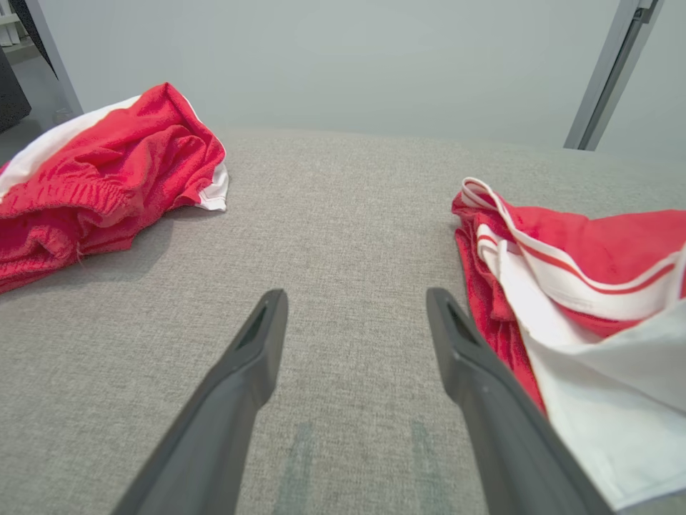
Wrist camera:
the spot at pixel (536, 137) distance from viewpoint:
59.3 cm
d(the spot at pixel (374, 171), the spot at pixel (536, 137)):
44.1 cm
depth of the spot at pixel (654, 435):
13.1 cm
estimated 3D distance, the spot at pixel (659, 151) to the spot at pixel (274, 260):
72.2 cm
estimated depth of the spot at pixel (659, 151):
57.2 cm
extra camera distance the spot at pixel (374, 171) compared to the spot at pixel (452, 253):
9.2 cm
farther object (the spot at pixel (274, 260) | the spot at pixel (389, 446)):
the spot at pixel (274, 260)
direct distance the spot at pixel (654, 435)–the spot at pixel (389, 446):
10.7 cm
